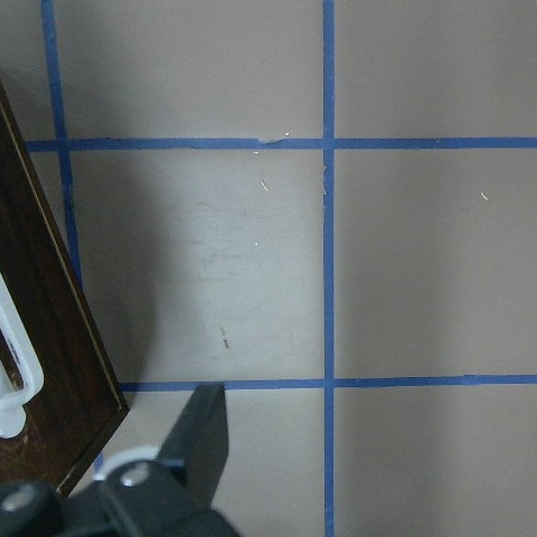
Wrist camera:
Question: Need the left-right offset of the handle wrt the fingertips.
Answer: The TCP must translate sideways to align with the handle, by 23.9 cm to the left.

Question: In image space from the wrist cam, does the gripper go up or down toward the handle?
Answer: To line up on the handle, the camera view shows the gripper should go down.

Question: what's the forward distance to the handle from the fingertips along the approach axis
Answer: To be level with the handle, the gripper must still advance 16.3 cm.

